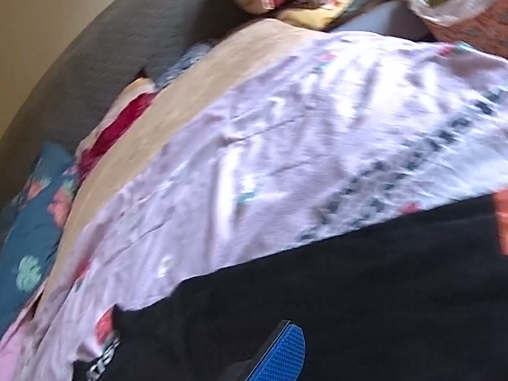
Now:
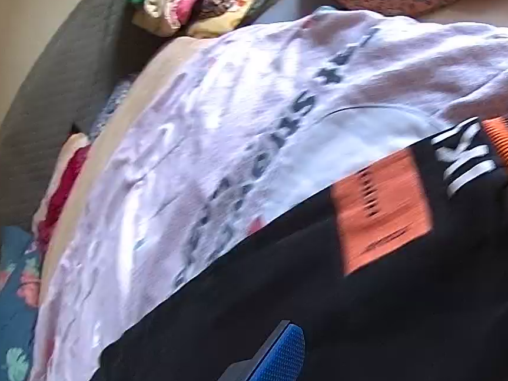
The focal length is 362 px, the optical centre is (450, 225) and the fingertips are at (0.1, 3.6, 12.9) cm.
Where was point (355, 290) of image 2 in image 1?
out of view
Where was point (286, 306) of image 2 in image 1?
[449, 270]
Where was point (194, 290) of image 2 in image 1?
[338, 246]
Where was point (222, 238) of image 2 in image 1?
[368, 210]
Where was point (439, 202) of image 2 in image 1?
out of view
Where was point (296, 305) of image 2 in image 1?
[458, 271]
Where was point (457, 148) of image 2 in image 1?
out of view
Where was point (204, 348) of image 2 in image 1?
[345, 293]
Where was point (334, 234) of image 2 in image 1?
[493, 226]
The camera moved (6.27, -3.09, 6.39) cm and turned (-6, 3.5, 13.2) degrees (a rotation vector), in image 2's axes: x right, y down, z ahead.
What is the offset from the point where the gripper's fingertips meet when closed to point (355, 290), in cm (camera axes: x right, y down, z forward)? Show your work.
In image 1: out of view, so can't triangulate
Depth by eye ≈ 13.9 cm
Right of the camera ≈ -3.8 cm
Down from the camera ≈ 2.5 cm
Offset = (right, down, depth) - fingertips = (-3.8, 2.5, 13.9) - (0.1, 3.6, 12.9) = (-3.9, -1.1, 1.0) cm
Would the fingertips close on that exact spot? maybe
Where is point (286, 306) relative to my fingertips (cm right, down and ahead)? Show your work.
In image 1: (449, 270)
Lens distortion: too large to triangulate
Depth by eye ≈ 14.7 cm
Right of the camera ≈ -7.3 cm
Down from the camera ≈ 3.6 cm
Offset = (right, down, depth) - fingertips = (-7.3, 3.6, 14.7) - (0.1, 3.6, 12.9) = (-7.4, 0.0, 1.8) cm
Would the fingertips close on that exact spot? no
